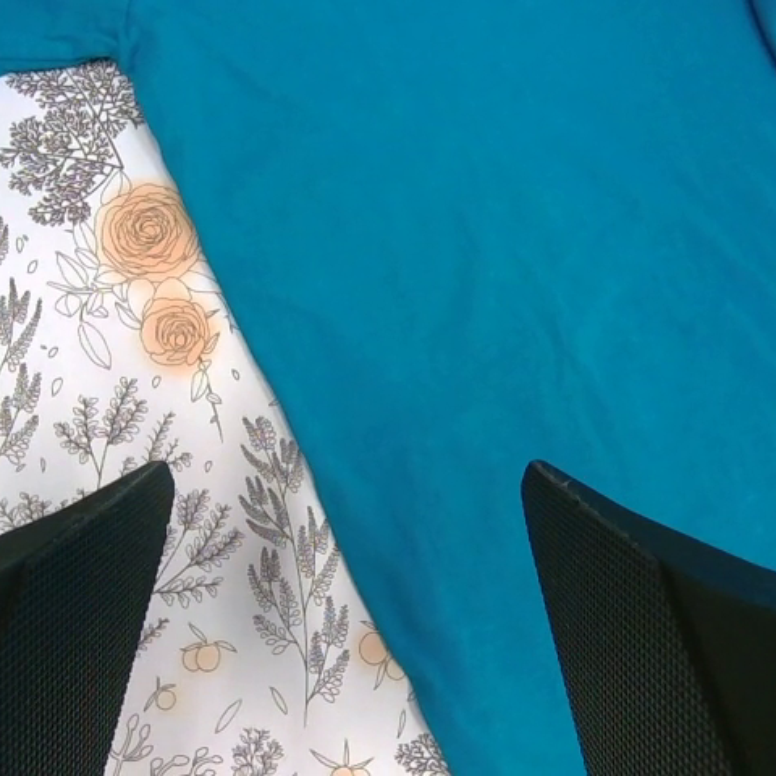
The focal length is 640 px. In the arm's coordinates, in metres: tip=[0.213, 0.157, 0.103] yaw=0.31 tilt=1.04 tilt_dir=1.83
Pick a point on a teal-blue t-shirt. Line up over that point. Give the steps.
Teal-blue t-shirt: pixel (510, 233)
Spot straight below the gripper: (326, 485)
Error right in the image ≈ 0.072 m
Error up in the image ≈ 0.102 m
Image right, in the arm's axes = (cos(yaw), sin(yaw)) = (cos(0.31), sin(0.31)) = (0.952, 0.305)
Image up, in the arm's axes = (-sin(yaw), cos(yaw)) = (-0.305, 0.952)
Move = error right * image right + error up * image up = 0.072 * (0.952, 0.305) + 0.102 * (-0.305, 0.952) = (0.037, 0.119) m
New position = tip + move = (0.213, 0.157) + (0.037, 0.119) = (0.250, 0.276) m
Length of the move = sqrt(0.037^2 + 0.119^2) = 0.125 m
Lined up before moving (within 0.02 m)? 0.125 >= 0.02, so no
